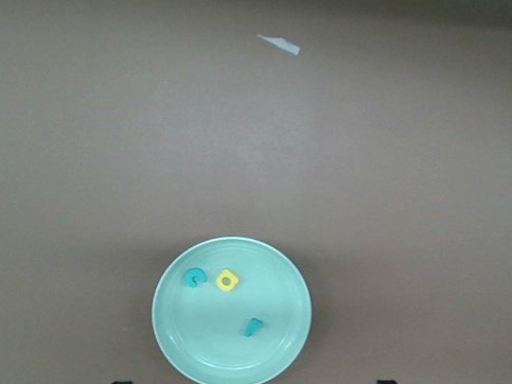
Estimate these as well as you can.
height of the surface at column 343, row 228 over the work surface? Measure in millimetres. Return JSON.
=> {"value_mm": 0}
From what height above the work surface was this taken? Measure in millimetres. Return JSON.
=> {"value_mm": 529}
